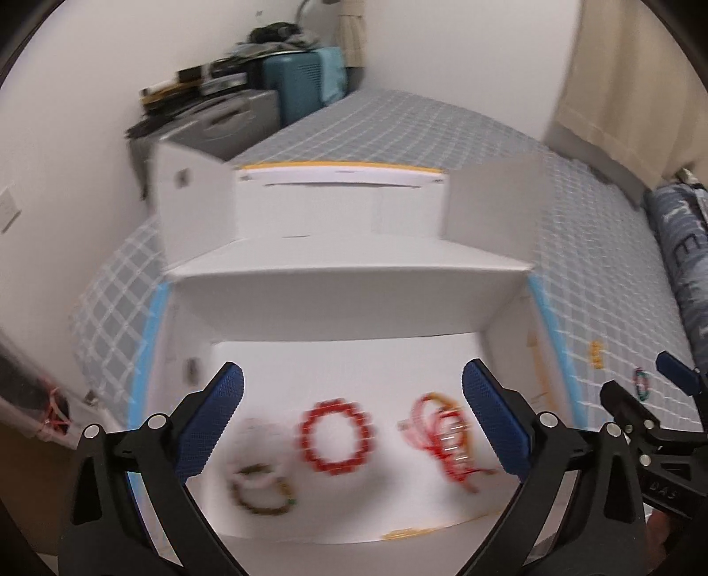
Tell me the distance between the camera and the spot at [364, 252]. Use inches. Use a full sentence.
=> In this image, the depth of the spot at [364, 252] is roughly 9.5 inches.
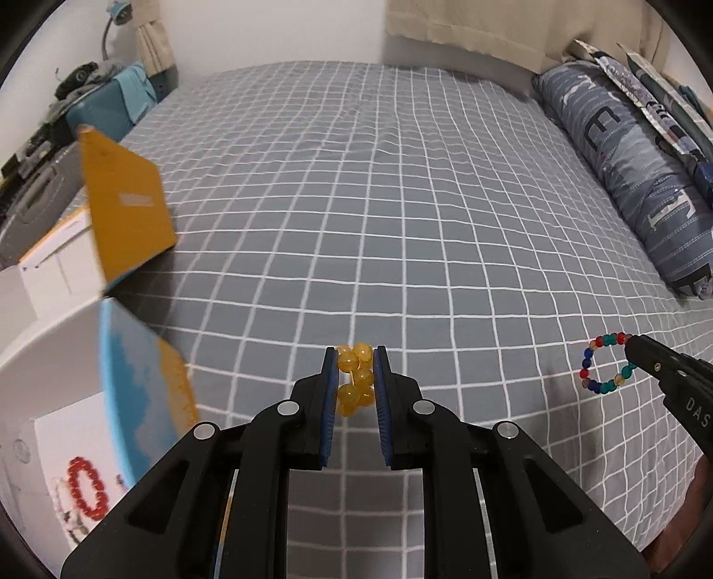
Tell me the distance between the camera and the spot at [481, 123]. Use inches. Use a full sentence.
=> In this image, the depth of the spot at [481, 123] is roughly 22.6 inches.
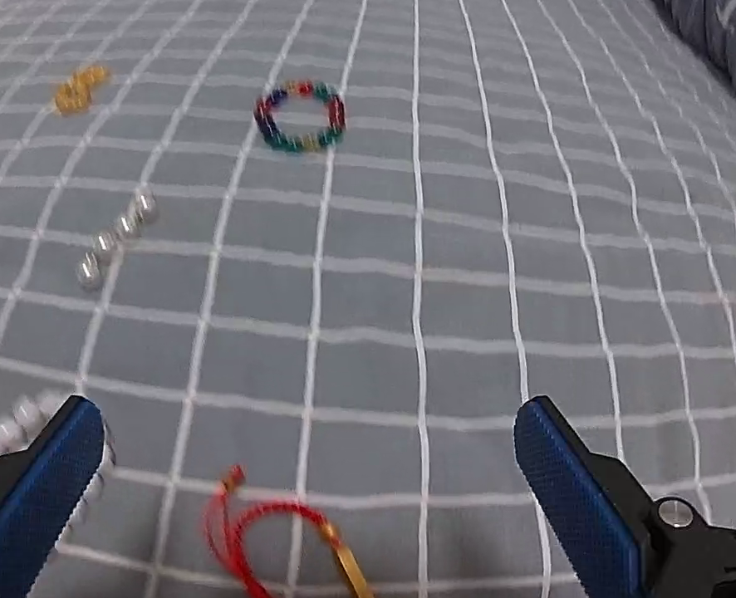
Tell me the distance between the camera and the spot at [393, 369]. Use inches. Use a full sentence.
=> In this image, the depth of the spot at [393, 369] is roughly 8.7 inches.
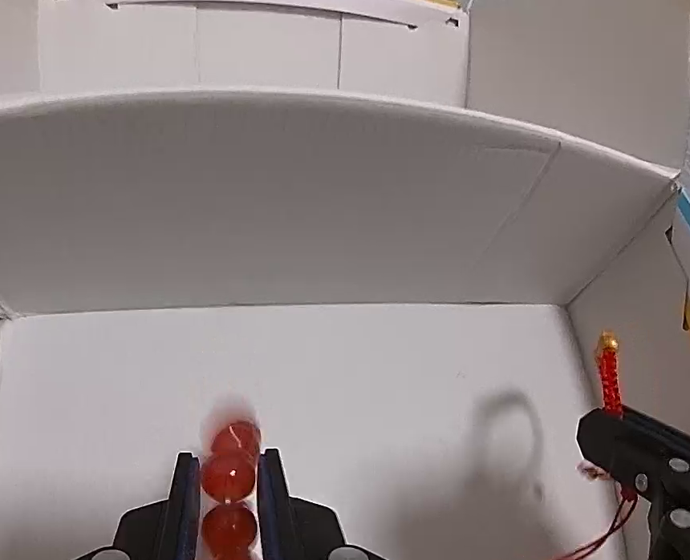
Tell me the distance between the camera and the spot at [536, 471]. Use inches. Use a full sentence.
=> In this image, the depth of the spot at [536, 471] is roughly 9.0 inches.
